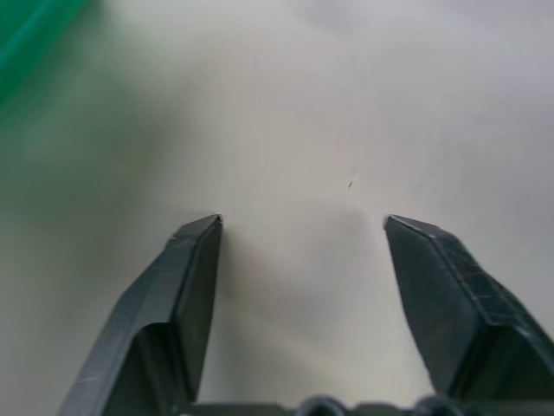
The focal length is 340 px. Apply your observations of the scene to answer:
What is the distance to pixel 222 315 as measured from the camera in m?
0.094

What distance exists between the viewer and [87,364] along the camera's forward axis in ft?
0.184

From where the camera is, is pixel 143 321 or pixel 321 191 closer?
pixel 143 321

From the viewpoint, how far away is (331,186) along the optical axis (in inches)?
4.50

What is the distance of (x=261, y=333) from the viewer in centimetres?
9.4

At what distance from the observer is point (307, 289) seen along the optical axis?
10.0 cm

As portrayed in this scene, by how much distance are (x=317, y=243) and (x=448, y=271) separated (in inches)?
1.70

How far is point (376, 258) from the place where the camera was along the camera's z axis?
4.18 inches

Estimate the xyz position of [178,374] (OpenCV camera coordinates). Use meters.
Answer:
(-0.019, 0.032, 0.065)

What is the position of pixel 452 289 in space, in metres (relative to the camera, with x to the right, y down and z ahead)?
(0.035, 0.016, 0.067)

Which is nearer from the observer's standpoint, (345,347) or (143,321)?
(143,321)

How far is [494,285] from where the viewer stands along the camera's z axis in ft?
0.214

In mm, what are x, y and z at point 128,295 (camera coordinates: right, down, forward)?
(-29, 17, 66)

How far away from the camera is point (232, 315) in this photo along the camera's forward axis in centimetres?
9.5

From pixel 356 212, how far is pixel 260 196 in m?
0.032

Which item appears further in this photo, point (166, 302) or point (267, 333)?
point (267, 333)

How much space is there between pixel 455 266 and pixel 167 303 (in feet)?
0.190

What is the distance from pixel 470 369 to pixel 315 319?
0.043 meters

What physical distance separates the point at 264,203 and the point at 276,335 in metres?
0.040

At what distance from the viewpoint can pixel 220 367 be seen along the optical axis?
89 millimetres
